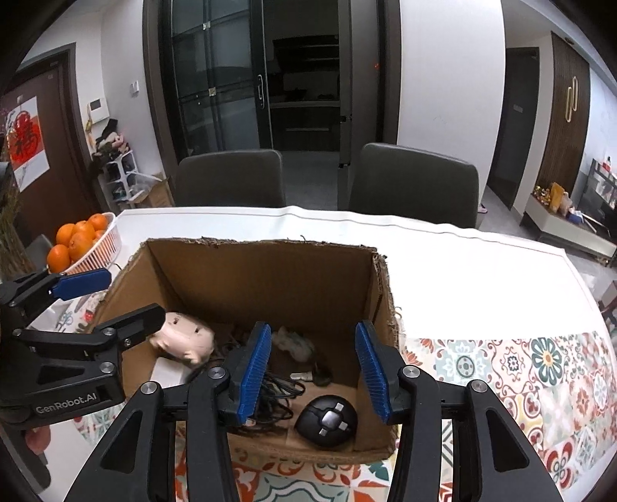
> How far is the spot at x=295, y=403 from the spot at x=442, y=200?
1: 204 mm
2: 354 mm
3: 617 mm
3
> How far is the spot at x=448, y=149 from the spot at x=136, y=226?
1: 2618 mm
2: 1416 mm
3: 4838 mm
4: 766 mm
2
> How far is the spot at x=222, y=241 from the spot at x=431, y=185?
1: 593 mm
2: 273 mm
1
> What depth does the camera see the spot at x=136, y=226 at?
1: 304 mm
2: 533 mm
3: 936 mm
2
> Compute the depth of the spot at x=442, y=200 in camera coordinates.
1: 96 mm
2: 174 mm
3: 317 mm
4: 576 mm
4
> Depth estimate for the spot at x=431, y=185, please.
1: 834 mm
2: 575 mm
2
